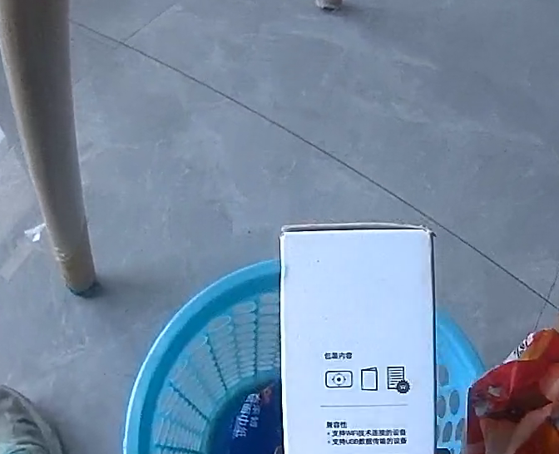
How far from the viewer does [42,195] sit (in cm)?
40.1

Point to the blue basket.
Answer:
(180, 401)

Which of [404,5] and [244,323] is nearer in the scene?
[244,323]

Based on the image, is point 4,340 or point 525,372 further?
point 4,340

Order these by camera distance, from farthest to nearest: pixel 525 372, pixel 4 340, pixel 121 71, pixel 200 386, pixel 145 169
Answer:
pixel 121 71 > pixel 145 169 > pixel 4 340 > pixel 200 386 > pixel 525 372

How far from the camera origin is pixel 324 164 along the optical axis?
712 millimetres

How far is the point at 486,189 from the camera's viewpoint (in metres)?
0.727

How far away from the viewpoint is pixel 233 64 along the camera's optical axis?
2.570ft

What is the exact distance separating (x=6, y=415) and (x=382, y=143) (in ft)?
1.997

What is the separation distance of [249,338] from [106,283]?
254 millimetres

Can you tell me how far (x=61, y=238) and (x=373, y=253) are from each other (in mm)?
435

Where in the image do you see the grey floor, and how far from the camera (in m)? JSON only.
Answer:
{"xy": [354, 126], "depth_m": 0.749}

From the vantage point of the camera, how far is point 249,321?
40.6cm

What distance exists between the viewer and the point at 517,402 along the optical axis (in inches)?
6.08

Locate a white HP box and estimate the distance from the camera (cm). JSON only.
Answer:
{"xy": [358, 409], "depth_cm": 8.9}

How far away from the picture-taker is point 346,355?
9.1 centimetres

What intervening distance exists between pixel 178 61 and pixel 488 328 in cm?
61.1

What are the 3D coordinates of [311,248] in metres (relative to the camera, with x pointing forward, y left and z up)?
(0.097, -0.006, -0.004)

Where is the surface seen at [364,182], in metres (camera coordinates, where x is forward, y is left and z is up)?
(0.706, -0.116, 0.063)

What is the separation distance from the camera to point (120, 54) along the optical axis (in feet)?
2.555
